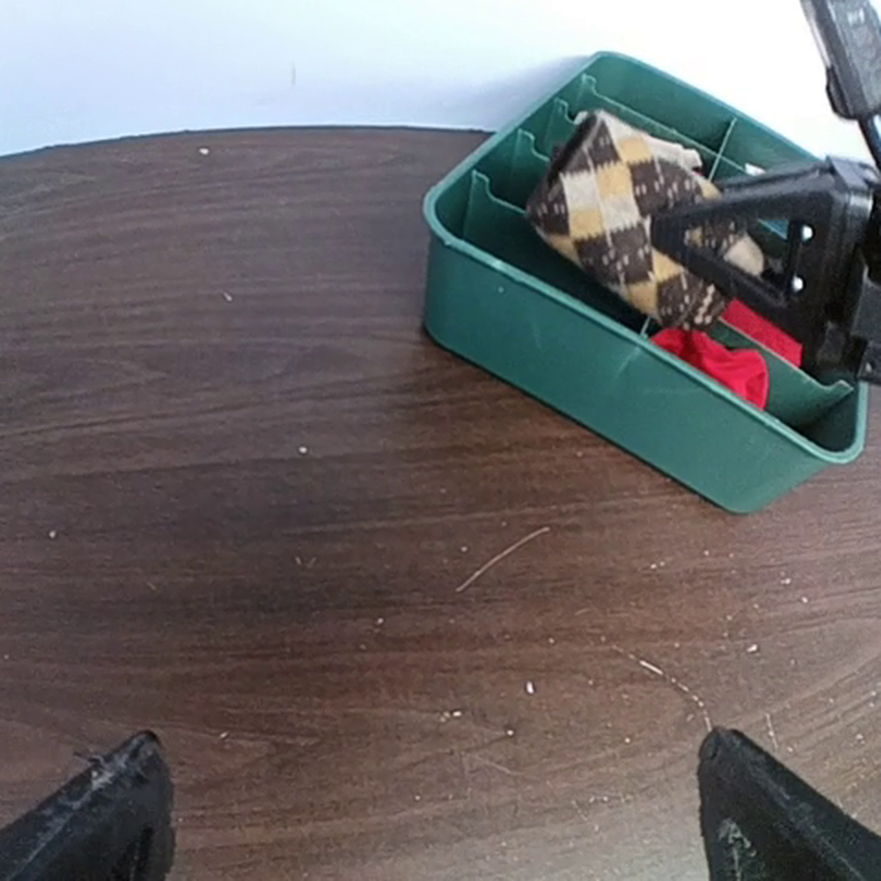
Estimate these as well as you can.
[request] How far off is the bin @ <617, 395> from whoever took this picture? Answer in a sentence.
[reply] Its depth is about 286 mm.
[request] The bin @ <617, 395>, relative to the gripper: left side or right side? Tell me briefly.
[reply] The bin @ <617, 395>? right.
